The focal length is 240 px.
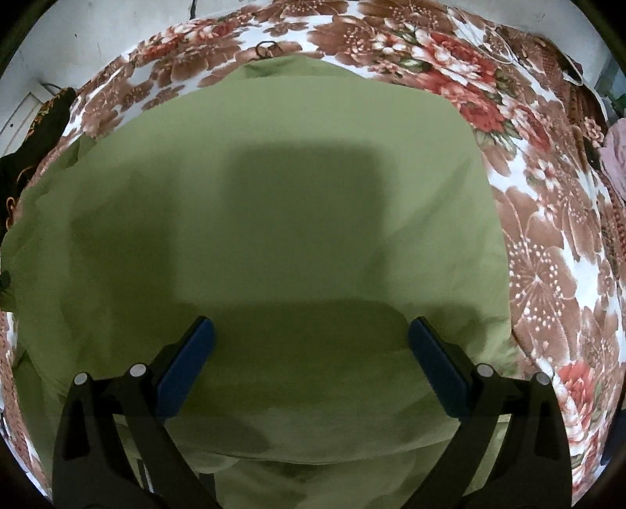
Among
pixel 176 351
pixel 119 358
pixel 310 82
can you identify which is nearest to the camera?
pixel 176 351

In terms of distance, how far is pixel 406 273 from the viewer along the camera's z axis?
0.410 ft

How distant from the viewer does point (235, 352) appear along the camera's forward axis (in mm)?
109

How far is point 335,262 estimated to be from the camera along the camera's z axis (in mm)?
124

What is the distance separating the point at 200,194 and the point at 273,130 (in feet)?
0.194

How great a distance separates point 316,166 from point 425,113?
0.335ft

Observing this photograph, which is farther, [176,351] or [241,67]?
[241,67]

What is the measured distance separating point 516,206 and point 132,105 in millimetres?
628

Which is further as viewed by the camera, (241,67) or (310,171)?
(241,67)

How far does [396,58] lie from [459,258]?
1.190 ft

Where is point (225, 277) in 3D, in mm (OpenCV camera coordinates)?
(-45, 13, 118)

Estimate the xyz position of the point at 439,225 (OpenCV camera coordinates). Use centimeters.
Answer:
(7.8, -1.7, 13.1)

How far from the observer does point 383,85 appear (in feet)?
0.481

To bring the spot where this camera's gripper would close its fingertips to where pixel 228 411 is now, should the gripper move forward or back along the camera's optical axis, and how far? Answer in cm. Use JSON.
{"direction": "back", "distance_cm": 2.9}

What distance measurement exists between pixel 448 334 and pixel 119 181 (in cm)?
23.9

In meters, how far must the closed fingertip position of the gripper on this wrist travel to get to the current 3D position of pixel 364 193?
0.076

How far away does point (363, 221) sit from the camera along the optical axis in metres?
0.128

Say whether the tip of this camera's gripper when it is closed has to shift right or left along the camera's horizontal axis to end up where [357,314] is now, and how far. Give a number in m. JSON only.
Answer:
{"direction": "right", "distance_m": 0.022}

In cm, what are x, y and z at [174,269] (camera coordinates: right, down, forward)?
(-7.7, 0.9, 11.8)

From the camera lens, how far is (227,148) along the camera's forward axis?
0.131 meters

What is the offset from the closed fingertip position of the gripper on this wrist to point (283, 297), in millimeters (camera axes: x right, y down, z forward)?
(-15, -14, -12)

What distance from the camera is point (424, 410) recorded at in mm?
104

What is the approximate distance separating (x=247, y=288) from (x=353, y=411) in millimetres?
85

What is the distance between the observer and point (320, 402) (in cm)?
10.5

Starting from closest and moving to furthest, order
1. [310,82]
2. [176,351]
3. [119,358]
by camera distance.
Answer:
1. [176,351]
2. [119,358]
3. [310,82]

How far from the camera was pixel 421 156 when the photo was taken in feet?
0.453
